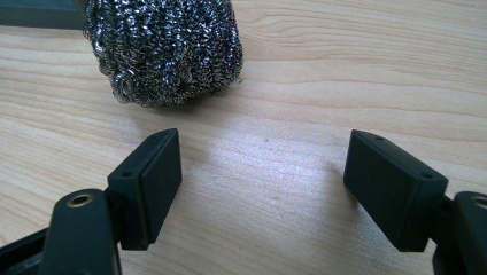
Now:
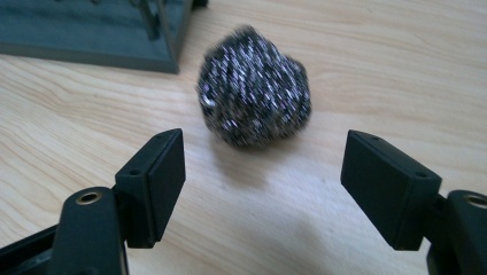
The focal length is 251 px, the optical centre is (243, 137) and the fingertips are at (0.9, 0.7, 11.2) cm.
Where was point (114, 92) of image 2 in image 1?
[3, 59]
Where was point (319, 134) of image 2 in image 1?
[260, 86]
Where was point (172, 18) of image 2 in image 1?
out of view
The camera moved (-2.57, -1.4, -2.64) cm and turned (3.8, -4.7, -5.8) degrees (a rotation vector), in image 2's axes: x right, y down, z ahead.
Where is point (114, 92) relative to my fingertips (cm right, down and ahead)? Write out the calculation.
Match in image 1: (3, 59)
Lens distortion: small
Without the rotation = (3, 59) rotated by (-3.8, 4.7, 5.8) degrees = (51, 61)
Parallax in x = 51 − 114 = -63 px
Pixels from centre = 51 − 243 = -192 px
Depth = (focal length × move right − pixels from centre × move ahead) ÷ parallax = (251 × (-2.57) − (-192) × (-2.64)) ÷ (-63) = (-645.07 − 506.88) ÷ (-63) = -1151.95 ÷ (-63) = 18.3 cm
Right of the camera = (x − centre x) × depth ÷ focal length = (114 − 243) × 18.3 ÷ 251 = -9.4 cm
Down from the camera = (y − centre y) × depth ÷ focal length = (92 − 137) × 18.3 ÷ 251 = -3.3 cm
From the fingertips = (right, down, depth) − fingertips = (-9.4, -3.3, 18.3) − (0.9, 0.7, 11.2) = (-10.3, -4.0, 7.1) cm
Between the fingers? no
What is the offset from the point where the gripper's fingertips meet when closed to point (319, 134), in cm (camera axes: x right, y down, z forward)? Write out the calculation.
Match in image 1: (260, 86)
Lens distortion: small
Without the rotation = (260, 86) rotated by (-3.8, 4.7, 5.8) degrees = (285, 106)
Parallax in x = 285 − 319 = -34 px
Pixels from centre = 285 − 243 = 42 px
Depth = (focal length × move right − pixels from centre × move ahead) ÷ parallax = (251 × (-2.57) − 42 × (-2.64)) ÷ (-34) = (-645.07 − (-110.88)) ÷ (-34) = -534.19 ÷ (-34) = 15.7 cm
Right of the camera = (x − centre x) × depth ÷ focal length = (319 − 243) × 15.7 ÷ 251 = 4.8 cm
Down from the camera = (y − centre y) × depth ÷ focal length = (134 − 137) × 15.7 ÷ 251 = -0.2 cm
From the fingertips = (right, down, depth) − fingertips = (4.8, -0.2, 15.7) − (0.9, 0.7, 11.2) = (3.9, -0.9, 4.5) cm
Between the fingers? no
